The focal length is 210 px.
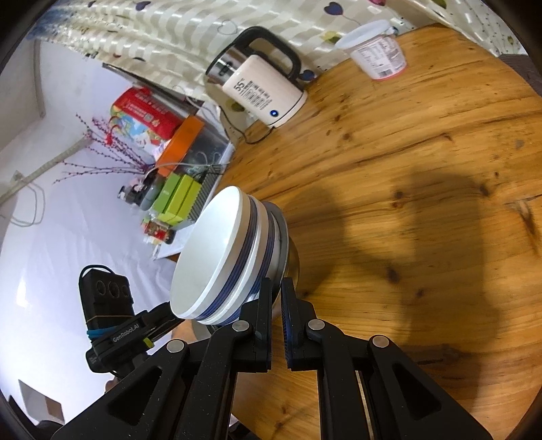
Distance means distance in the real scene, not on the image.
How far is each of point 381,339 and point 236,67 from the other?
0.53 m

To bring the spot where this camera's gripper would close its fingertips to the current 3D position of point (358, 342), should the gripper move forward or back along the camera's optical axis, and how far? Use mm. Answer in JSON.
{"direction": "back", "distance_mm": 63}

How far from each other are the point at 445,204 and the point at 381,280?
8.9cm

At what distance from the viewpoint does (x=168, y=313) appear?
173 mm

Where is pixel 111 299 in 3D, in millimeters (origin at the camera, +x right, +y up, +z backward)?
(-195, -85, -191)

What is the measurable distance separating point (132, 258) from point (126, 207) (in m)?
0.32

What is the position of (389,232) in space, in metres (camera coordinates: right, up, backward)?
(0.109, -0.002, -0.169)

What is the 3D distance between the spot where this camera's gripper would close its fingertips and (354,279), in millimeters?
91

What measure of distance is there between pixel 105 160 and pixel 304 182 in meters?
1.17

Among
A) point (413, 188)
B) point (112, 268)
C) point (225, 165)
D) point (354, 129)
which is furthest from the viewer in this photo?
point (112, 268)

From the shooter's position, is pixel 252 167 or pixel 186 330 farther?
pixel 252 167

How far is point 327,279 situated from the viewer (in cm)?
20.2

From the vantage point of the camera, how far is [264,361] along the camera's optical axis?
64 mm

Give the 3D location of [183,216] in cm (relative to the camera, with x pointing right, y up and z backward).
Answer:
(-29.9, 4.5, -66.7)

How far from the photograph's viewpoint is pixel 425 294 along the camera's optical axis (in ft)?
0.40

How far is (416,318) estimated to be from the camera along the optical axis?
0.12 metres

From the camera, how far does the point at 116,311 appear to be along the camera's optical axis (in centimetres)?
18.9

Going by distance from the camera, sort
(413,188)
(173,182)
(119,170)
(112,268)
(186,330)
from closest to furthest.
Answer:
(413,188)
(186,330)
(173,182)
(119,170)
(112,268)

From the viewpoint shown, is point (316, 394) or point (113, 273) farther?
point (113, 273)

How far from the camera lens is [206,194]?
686mm

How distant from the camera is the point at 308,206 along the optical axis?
0.897 feet

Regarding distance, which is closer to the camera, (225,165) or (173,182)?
(173,182)

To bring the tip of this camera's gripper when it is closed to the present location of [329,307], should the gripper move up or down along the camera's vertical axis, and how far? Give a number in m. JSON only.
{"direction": "down", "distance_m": 0.038}

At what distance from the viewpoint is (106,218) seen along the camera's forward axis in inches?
38.20

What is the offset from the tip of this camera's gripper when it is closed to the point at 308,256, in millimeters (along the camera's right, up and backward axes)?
(43, 6, -106)

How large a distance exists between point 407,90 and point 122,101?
893 millimetres

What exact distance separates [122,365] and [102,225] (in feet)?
3.90
